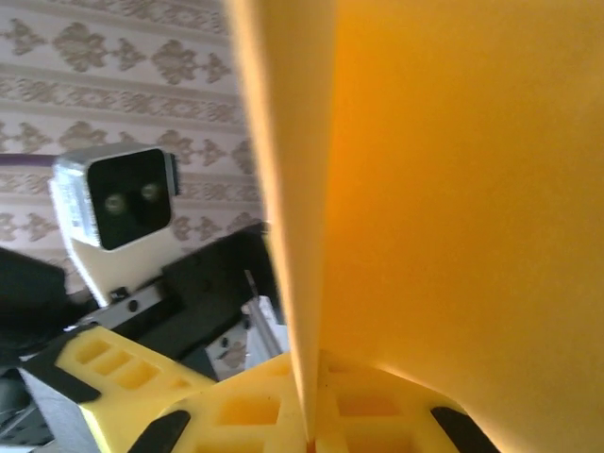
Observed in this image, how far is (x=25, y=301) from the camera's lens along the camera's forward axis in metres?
0.190

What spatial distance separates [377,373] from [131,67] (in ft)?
2.072

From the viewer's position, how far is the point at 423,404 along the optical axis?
0.063 metres

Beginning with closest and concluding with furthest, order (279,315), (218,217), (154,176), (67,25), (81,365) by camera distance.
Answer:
(81,365)
(154,176)
(279,315)
(67,25)
(218,217)

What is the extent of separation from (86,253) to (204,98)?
50.7cm

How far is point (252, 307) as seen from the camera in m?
0.233

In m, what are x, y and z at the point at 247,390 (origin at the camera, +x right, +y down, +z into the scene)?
(-0.011, 0.031, 0.070)

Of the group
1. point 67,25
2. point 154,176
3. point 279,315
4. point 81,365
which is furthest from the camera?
point 67,25

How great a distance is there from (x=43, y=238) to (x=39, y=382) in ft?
1.933

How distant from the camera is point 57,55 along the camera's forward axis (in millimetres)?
530

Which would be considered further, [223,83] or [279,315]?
[223,83]

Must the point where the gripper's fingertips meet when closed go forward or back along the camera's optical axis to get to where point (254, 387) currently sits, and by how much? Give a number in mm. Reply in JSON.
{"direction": "back", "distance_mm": 23}

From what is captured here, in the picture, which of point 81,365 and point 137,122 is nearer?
point 81,365

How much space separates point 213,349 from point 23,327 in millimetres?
98

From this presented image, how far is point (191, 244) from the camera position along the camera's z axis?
67.6 centimetres

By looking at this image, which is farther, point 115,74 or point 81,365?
point 115,74

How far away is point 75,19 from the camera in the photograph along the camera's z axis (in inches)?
20.69

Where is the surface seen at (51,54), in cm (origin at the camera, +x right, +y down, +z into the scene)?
(-36.7, -24.9, 52.8)

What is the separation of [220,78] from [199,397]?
2.057ft

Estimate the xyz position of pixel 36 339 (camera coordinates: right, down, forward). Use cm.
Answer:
(-14.2, 6.0, 19.3)

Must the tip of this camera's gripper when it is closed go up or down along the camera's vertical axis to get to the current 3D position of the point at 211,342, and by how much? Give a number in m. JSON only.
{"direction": "down", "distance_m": 0.029}

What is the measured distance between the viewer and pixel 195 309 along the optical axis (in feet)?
0.636

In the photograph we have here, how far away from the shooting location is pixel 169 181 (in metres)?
0.183

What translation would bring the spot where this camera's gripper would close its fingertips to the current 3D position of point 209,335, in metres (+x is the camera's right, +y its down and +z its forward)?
(-0.053, 0.024, 0.107)

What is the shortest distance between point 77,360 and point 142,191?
0.259ft

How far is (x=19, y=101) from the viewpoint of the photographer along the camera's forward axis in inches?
20.85

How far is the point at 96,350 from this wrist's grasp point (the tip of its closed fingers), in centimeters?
7.9
